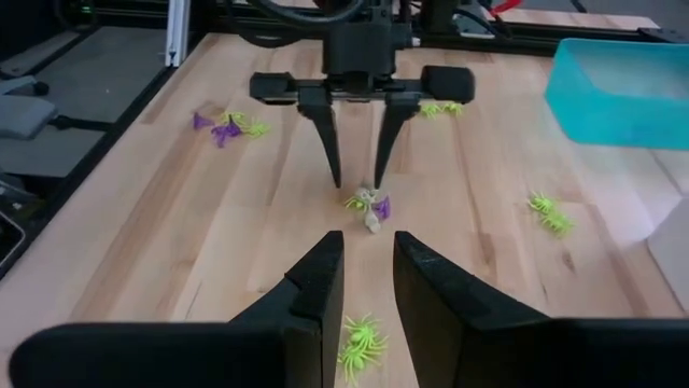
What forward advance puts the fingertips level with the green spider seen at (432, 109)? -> 13.4 in
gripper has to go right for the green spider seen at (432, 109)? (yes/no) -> Yes
